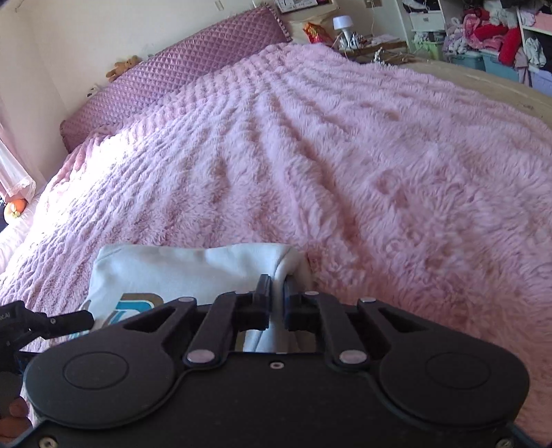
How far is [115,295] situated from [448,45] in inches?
90.61

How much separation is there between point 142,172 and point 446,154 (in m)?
0.683

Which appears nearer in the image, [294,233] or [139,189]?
[294,233]

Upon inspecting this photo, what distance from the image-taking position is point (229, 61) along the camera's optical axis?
1476 millimetres

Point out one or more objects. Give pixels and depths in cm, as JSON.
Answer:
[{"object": "pink bed cover", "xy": [310, 145], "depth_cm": 31.0}]

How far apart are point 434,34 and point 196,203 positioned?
7.687 feet

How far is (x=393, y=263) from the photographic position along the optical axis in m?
0.142

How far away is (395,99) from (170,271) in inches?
14.58

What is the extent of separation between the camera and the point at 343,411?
1.55 inches

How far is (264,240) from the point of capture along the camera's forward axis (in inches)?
8.51

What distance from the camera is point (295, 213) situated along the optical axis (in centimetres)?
21.6

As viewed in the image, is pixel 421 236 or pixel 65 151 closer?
pixel 421 236

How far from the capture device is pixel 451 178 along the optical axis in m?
0.165

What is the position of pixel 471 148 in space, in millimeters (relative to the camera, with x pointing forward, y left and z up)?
(176, -177, 68)

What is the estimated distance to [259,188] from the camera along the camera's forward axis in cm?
28.6

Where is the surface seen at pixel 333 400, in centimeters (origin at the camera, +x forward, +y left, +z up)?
(4.3, -1.2, -3.6)

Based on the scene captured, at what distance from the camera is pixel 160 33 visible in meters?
1.453
